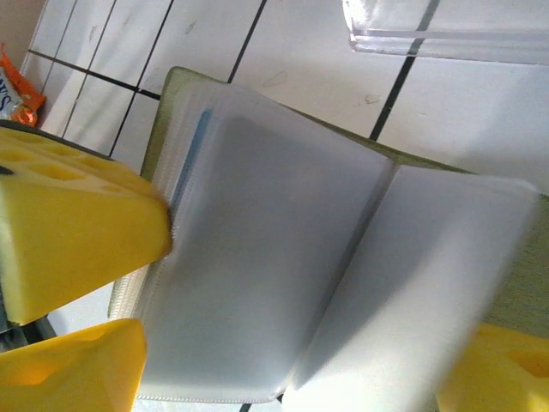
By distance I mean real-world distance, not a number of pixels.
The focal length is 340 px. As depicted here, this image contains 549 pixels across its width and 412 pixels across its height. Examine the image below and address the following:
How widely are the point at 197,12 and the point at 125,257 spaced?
207 millimetres

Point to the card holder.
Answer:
(258,258)

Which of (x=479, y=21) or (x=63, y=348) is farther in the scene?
(x=479, y=21)

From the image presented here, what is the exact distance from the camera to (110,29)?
30.8 cm

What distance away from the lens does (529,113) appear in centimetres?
10.9

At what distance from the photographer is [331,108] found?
0.153 metres

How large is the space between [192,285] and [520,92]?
12.1 cm

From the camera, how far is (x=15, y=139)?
0.095m

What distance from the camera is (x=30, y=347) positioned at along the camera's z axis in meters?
0.074

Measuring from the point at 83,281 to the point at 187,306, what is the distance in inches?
1.09

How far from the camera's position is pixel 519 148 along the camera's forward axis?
10.9cm

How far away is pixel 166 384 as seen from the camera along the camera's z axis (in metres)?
0.100

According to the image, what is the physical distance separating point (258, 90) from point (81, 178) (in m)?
0.119

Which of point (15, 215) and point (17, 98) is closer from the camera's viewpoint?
point (15, 215)

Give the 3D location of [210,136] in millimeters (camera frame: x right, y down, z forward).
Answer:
(-16, -18, 83)

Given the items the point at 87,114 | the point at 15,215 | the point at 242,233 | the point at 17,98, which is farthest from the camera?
the point at 17,98

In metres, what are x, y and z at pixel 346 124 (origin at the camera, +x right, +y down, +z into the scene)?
(0.031, -0.037, 0.147)

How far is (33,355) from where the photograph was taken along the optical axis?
7.1 centimetres
